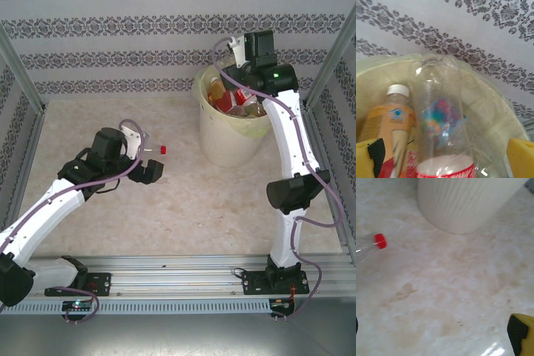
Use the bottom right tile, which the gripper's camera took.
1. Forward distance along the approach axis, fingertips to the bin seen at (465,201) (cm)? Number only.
25.9
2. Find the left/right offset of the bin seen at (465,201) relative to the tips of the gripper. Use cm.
6.6 to the right
